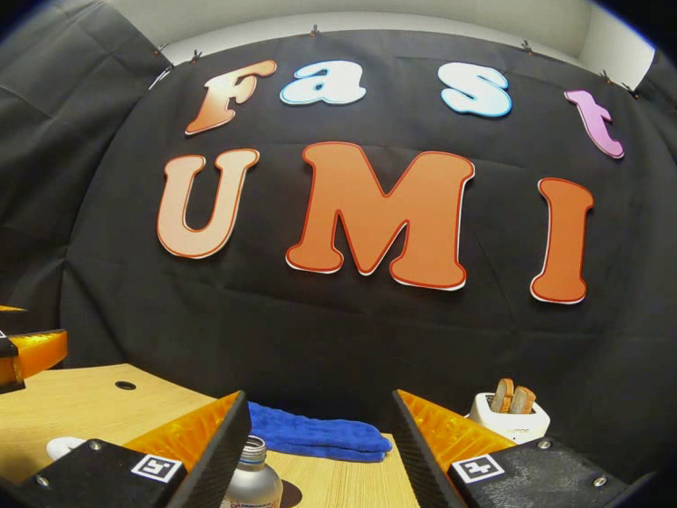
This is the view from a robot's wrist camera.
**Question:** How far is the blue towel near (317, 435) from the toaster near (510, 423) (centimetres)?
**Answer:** about 34.2 cm

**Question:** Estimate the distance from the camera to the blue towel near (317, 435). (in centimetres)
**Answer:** about 44.0 cm

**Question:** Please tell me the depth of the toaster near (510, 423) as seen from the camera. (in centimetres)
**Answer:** about 29.8 cm

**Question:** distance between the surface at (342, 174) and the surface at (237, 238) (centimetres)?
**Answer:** about 27.0 cm

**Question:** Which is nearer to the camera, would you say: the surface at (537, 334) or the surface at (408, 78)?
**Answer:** the surface at (537, 334)

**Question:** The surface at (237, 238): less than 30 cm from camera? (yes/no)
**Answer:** no

